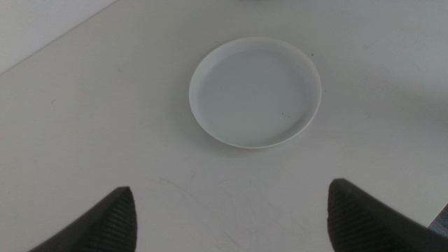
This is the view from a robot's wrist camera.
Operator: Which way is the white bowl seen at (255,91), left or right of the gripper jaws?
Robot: Right.
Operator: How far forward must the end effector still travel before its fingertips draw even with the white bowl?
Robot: Around 36.3 centimeters.
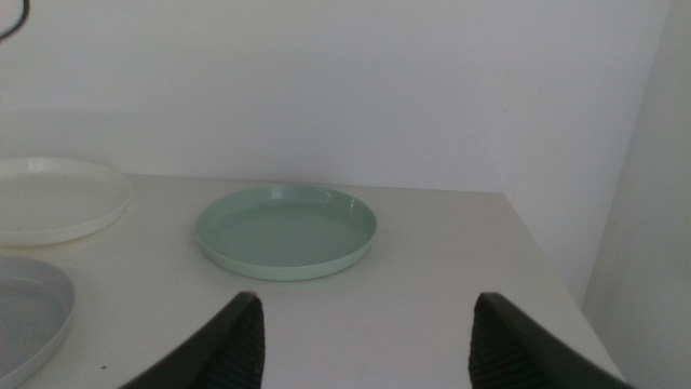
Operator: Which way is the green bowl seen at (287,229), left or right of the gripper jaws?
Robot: Left.
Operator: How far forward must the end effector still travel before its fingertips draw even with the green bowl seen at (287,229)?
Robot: Around 39.0 centimeters.
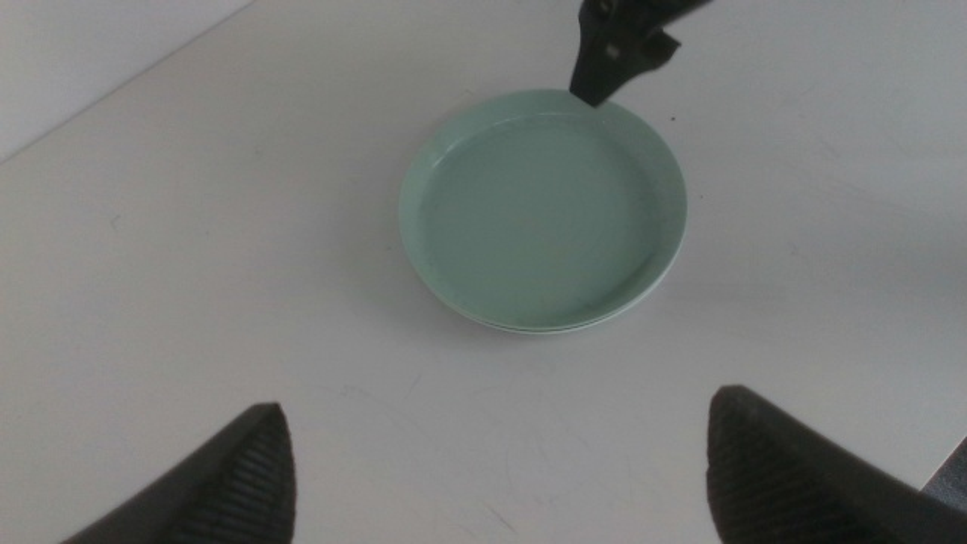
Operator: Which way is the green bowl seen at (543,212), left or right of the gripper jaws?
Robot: Right.
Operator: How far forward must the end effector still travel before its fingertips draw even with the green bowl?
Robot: Around 35.5 centimeters.
